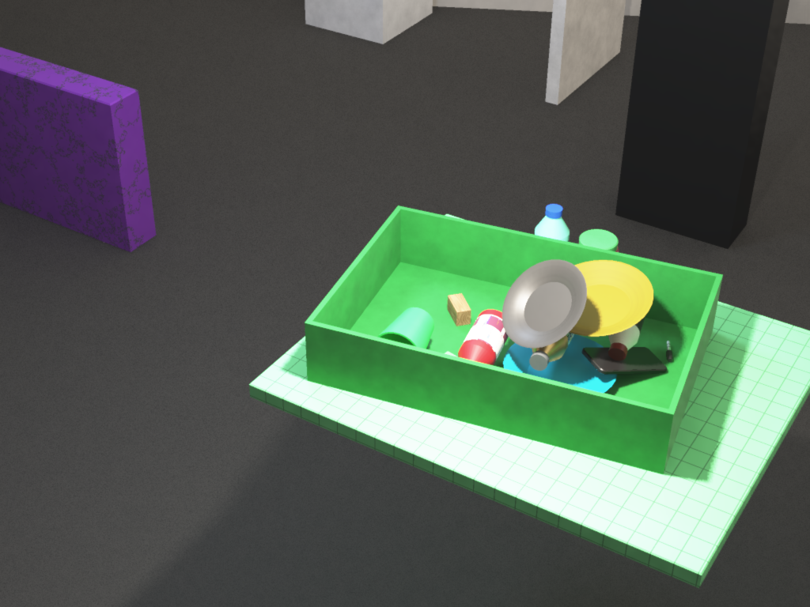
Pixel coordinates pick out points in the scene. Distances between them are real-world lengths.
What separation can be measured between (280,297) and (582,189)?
44.24 inches

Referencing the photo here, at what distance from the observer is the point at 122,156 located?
3.609 metres

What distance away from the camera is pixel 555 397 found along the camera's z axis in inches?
75.81

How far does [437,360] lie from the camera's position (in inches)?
77.75

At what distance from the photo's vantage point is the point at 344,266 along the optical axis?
12.231 feet

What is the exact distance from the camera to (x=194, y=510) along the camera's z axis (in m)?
2.896

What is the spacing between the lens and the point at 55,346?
11.150ft

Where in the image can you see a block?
(459, 310)

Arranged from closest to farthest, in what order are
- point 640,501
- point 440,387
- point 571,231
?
point 640,501 → point 440,387 → point 571,231

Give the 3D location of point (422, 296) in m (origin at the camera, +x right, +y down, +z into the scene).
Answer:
(0.032, -0.012, 2.307)

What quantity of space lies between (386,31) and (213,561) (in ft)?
9.256

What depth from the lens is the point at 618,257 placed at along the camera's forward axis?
2.212m

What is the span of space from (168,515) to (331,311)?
0.990m

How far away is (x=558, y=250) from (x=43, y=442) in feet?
4.877

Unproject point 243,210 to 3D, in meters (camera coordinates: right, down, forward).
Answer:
(-0.510, -0.293, 3.986)

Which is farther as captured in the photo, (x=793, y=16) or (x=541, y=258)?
(x=793, y=16)

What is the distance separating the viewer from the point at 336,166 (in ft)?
13.862

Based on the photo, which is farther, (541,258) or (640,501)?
(541,258)

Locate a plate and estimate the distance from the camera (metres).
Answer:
(612,298), 2.127 metres
